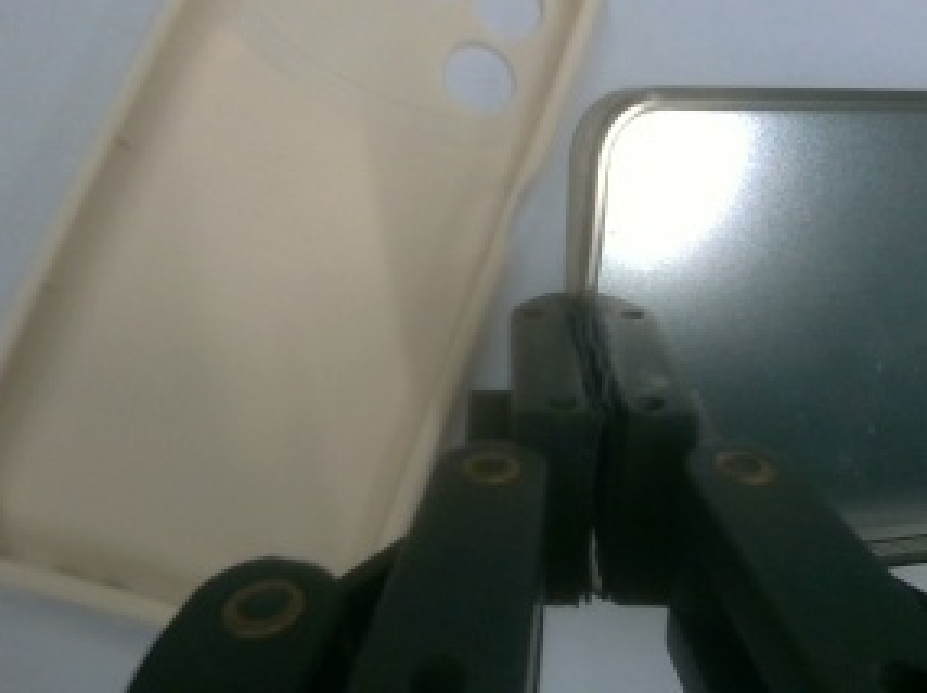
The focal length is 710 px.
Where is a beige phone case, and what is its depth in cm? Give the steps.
Pixel: (245, 320)
Edge pixels: (82, 179), (476, 324)
Size in the image = √((476 - 82)² + (324 - 179)²) = 420 px
Real size ≈ 8.6 cm
Distance = focal length · real size / size in the image = 710 · 8.6 / 420 = 14.5 cm
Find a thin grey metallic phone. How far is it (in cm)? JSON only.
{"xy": [879, 320], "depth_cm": 14.4}
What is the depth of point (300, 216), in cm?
15.2
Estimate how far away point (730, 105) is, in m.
0.122
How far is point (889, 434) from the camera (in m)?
0.151
